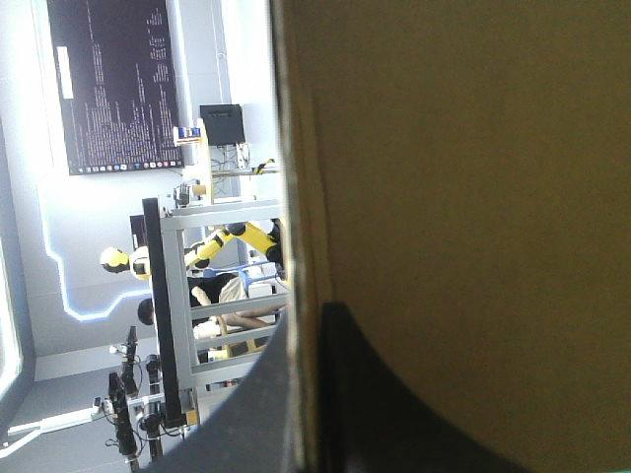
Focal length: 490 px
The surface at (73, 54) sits 4.55 m from the camera.
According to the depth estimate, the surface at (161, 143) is 4.74 m from the camera.
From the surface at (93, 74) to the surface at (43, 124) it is 0.64 m.
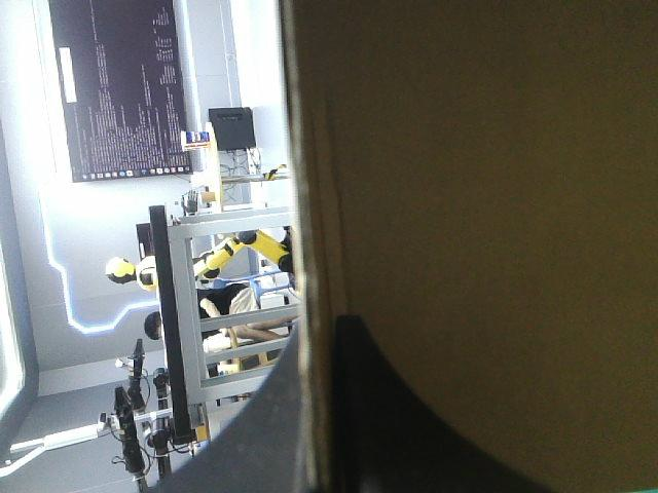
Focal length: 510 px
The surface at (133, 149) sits 4.67 m from the camera.
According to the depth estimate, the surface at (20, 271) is 4.43 m from the camera.
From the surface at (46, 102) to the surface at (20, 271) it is 1.49 m.
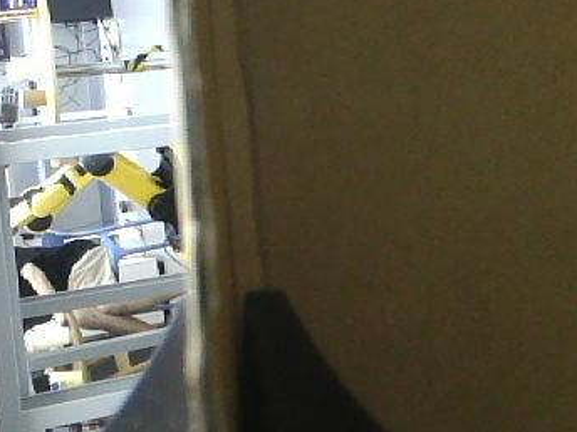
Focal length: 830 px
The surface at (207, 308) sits 0.11 m from the camera.
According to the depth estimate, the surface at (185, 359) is 0.10 m from the camera.
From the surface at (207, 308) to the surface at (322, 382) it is 0.02 m.
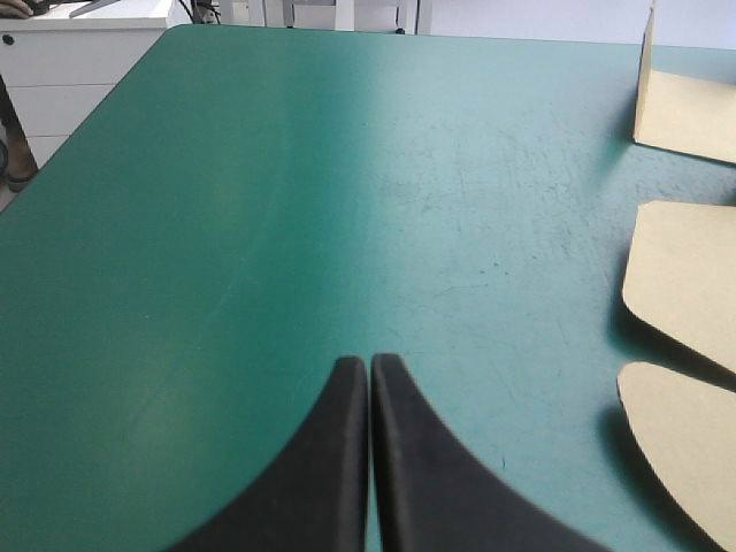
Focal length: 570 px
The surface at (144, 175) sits 0.48 m from the camera.
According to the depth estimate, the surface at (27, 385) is 0.32 m from the camera.
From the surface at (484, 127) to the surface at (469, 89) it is 0.08 m.
